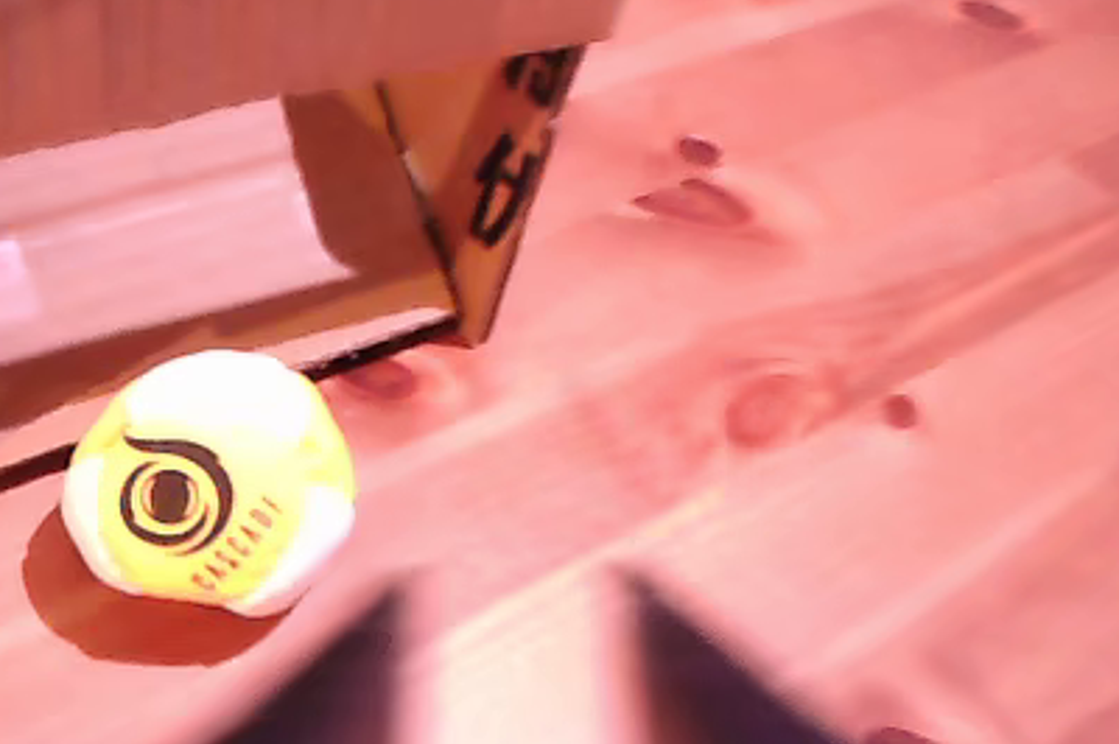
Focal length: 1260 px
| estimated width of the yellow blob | 5.7cm |
